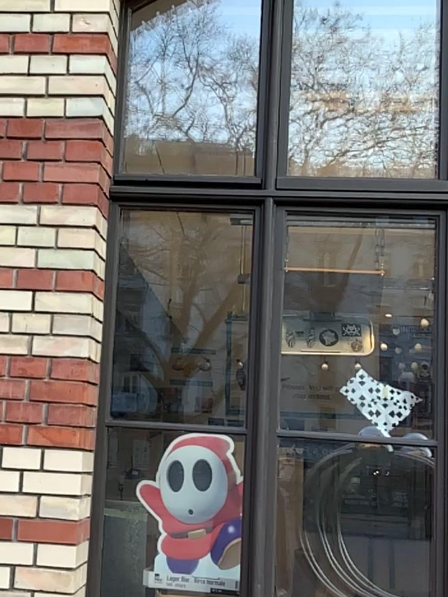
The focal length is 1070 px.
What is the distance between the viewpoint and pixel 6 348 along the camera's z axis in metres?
3.28

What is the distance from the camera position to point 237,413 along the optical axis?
3519mm

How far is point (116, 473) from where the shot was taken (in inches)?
141

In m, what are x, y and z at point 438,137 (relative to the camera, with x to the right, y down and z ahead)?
(0.71, -0.54, 3.60)

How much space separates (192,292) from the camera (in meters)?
3.58

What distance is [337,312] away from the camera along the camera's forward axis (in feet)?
11.7

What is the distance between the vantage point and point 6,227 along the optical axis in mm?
3332

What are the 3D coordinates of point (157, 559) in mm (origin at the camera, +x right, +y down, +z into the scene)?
(-226, 871, 3588)

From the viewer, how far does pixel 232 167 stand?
3.60m

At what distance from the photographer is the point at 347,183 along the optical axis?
3.58m

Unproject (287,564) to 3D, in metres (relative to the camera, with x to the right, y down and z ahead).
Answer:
(0.20, 0.85, 3.47)

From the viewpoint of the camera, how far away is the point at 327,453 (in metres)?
3.51
